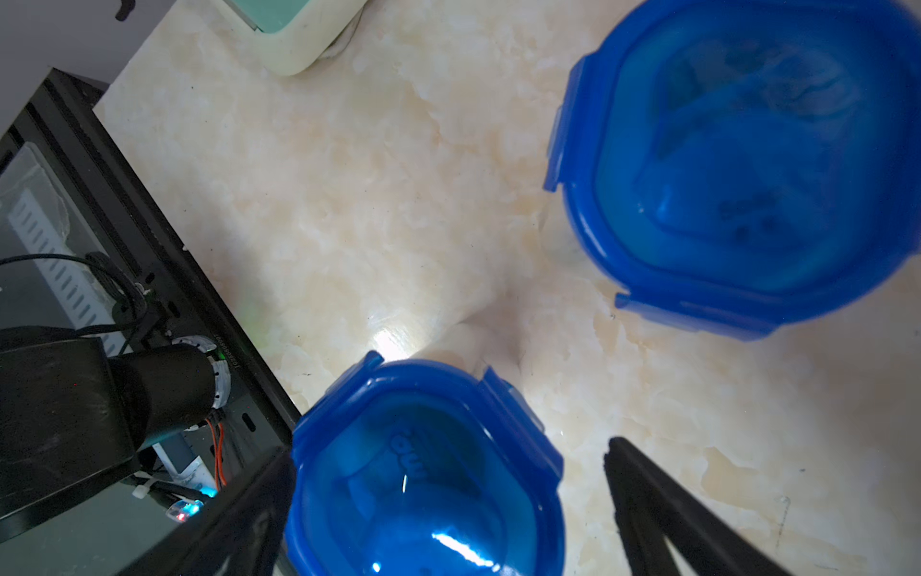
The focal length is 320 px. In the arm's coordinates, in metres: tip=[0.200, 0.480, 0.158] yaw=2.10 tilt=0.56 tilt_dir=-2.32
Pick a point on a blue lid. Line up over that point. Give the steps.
Blue lid: at (424, 478)
Going straight down, the gripper lands at: (450, 461)
Gap right in the image: about -0.007 m
Gap up in the image: about -0.004 m
Image right, in the arm's axes = (cos(yaw), sin(yaw)) = (cos(2.10), sin(2.10)) = (-0.505, 0.863)
Image up, in the arm's axes = (-sin(yaw), cos(yaw)) = (-0.863, -0.505)
Move = gap right * image right + gap up * image up = -0.007 * (-0.505, 0.863) + (-0.004) * (-0.863, -0.505) = (0.007, -0.004) m
Target = tip + move = (0.200, 0.480) + (0.007, -0.004) = (0.207, 0.476) m
Distance to move = sqrt(0.007^2 + (-0.004)^2) = 0.008 m
Lined up before the move (within 0.02 m)? 0.008 < 0.02, so yes
